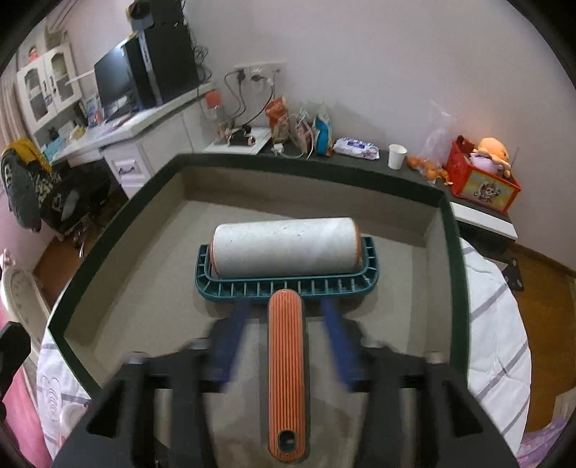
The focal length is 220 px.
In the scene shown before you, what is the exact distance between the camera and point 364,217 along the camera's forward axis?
190 millimetres

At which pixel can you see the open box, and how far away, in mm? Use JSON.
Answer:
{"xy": [118, 230], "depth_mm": 165}

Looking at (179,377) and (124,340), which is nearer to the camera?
(179,377)

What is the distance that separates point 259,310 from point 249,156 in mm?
137

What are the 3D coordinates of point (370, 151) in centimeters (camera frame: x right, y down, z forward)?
(35.7, -39.5, 81.0)

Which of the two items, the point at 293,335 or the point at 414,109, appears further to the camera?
the point at 414,109

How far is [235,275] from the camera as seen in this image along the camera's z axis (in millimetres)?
150

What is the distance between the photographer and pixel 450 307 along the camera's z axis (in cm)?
10.5

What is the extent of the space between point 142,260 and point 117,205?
1612mm

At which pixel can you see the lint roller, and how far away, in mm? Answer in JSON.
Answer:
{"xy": [286, 251], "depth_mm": 143}

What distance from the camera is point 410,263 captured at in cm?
16.9

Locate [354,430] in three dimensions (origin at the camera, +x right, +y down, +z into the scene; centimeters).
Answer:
(4.4, 11.5, 9.8)

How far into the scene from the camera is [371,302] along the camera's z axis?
0.152m

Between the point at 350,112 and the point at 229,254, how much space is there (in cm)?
91.1

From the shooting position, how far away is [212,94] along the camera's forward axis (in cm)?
73.6

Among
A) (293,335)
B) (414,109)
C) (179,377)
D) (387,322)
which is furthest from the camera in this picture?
(414,109)

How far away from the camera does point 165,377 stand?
0.202 ft

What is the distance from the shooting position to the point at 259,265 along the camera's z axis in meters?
0.145

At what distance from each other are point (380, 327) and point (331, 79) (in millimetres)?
924
